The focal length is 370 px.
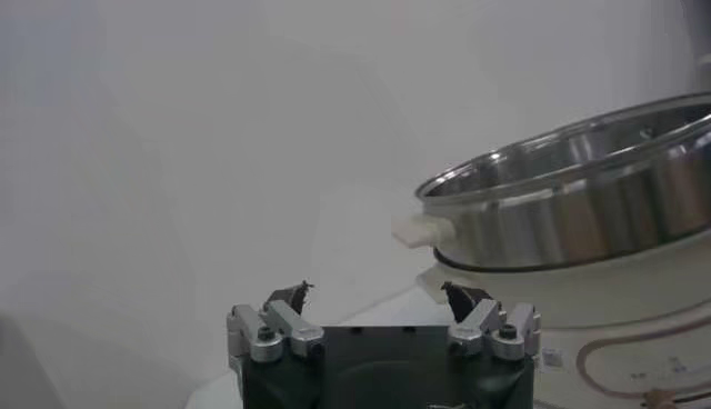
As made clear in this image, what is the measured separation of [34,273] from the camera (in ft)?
2.070

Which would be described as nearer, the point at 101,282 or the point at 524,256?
the point at 524,256

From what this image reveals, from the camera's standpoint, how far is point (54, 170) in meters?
0.612

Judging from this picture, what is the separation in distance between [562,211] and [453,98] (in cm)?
48.7

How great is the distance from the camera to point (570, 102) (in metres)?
0.767

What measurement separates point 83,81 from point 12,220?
26.5 centimetres

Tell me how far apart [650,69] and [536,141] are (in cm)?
56.0

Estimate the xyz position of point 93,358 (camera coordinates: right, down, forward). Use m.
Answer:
(-0.485, 0.280, 0.665)

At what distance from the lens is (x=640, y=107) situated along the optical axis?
41.0cm

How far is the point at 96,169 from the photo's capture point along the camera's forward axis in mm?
620

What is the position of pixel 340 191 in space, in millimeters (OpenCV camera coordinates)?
(-31, -27, 690)

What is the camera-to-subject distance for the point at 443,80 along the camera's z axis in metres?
0.699

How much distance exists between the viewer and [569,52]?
75.7cm

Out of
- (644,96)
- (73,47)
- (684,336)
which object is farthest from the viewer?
(644,96)

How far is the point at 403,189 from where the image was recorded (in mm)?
712

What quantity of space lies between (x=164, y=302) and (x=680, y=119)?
0.792 meters

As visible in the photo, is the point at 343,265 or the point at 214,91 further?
the point at 343,265

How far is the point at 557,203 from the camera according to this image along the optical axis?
27.1cm

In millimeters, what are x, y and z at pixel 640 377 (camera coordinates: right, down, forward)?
(231, 139, 295)

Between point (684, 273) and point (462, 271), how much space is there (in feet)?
0.537

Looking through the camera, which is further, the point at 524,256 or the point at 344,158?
the point at 344,158

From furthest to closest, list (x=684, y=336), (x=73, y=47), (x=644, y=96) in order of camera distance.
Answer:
(x=644, y=96) > (x=73, y=47) > (x=684, y=336)

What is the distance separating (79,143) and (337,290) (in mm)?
517
